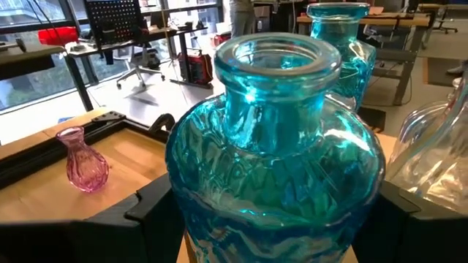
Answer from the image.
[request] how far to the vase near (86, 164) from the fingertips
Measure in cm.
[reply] 37.9cm.
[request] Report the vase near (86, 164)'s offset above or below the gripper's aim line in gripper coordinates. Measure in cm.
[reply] Down by 12.9cm.
